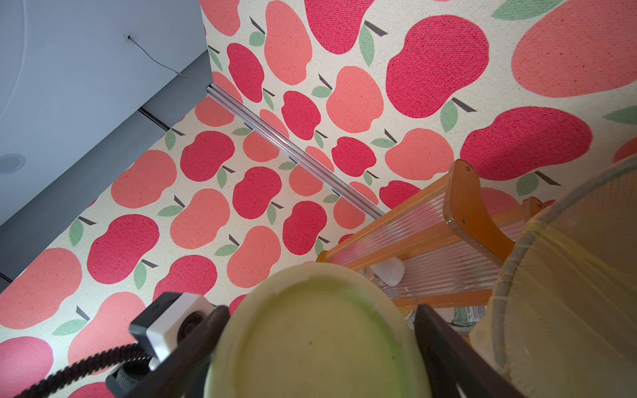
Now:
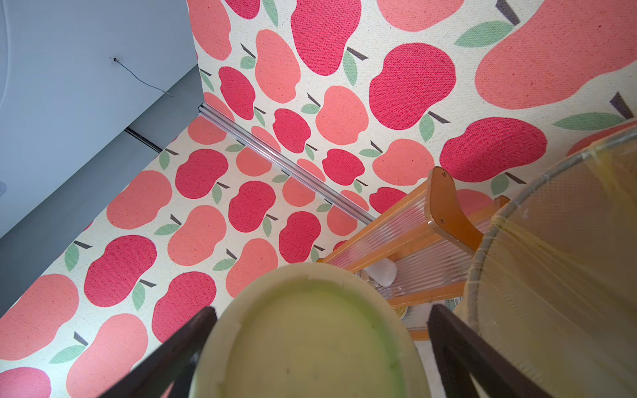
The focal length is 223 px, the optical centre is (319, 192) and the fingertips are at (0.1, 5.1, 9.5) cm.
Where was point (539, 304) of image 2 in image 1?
[582, 331]
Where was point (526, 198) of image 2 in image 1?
[576, 201]
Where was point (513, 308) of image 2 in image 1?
[548, 334]
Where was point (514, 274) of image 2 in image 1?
[551, 292]
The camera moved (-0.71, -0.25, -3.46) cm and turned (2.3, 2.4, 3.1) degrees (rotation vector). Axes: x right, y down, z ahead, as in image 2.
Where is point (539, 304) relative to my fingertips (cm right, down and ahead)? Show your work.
In image 1: (582, 331)
Lens distortion: small
Corrected for the turn = (582, 331) rotated by (-2.3, -2.4, -3.1) degrees = (574, 323)
Shift in x = 574 - 539 = 35 px
Pixels from centre = 574 - 319 = 255 px
Depth = (focal length * move right - pixels from centre * move ahead) / shift = (223 * (-0.71) - 255 * (-3.46)) / 35 = (-158.33 - (-882.3)) / 35 = 723.97 / 35 = 20.7 cm
Right of the camera ~ 20.5 cm
Down from the camera ~ 9.8 cm
Offset = (right, down, depth) - fingertips = (20.5, 9.8, 20.7) - (0.1, 5.1, 9.5) = (20.4, 4.7, 11.2) cm
Would the fingertips close on that exact spot? no
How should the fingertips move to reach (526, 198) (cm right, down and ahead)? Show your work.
In image 1: (576, 201)
Lens distortion: small
Corrected for the turn = (576, 201) rotated by (-2.3, -2.4, -3.1) degrees = (556, 196)
Shift in x = 556 - 526 = 30 px
Pixels from centre = 556 - 319 = 237 px
Depth = (focal length * move right - pixels from centre * move ahead) / shift = (223 * (-0.71) - 237 * (-3.46)) / 30 = (-158.33 - (-820.02)) / 30 = 661.69 / 30 = 22.1 cm
Right of the camera = (x - centre x) * depth / focal length = (526 - 319) * 22.1 / 223 = 20.5 cm
Down from the camera = (y - centre y) * depth / focal length = (198 - 192) * 22.1 / 223 = 0.6 cm
Offset = (right, down, depth) - fingertips = (20.5, 0.6, 22.1) - (0.1, 5.1, 9.5) = (20.4, -4.5, 12.6) cm
Would the fingertips close on that exact spot? no
